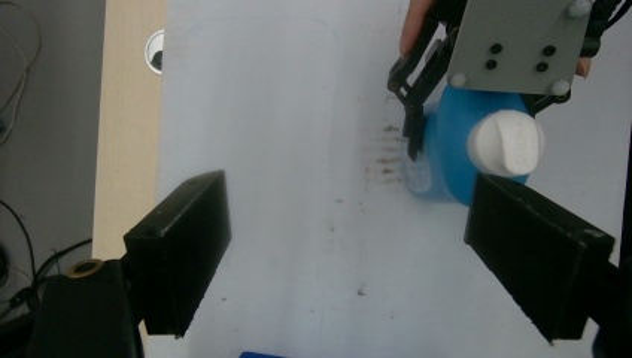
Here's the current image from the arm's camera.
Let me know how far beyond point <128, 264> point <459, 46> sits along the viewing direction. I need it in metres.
0.086 m
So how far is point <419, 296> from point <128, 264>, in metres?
0.333 m
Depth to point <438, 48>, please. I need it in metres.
0.204 m
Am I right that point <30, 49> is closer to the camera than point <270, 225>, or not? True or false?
false
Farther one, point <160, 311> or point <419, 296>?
point <419, 296>
